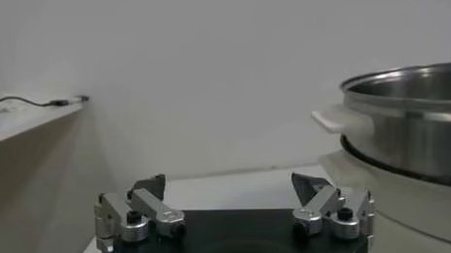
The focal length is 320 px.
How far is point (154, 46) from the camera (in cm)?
70.3
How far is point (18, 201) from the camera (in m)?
0.787
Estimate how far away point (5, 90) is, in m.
0.742
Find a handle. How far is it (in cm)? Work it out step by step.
Position in the image: (340, 120)
Edges: (311, 116), (373, 123)
Apparent size = √((373 − 311)² + (123 − 116)²) = 62 px
True size ≈ 6.9 cm
Distance = focal length × true size / apparent size = 320 × 6.9 / 62 = 35.6 cm
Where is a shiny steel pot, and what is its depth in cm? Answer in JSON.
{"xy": [426, 120], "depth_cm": 26.2}
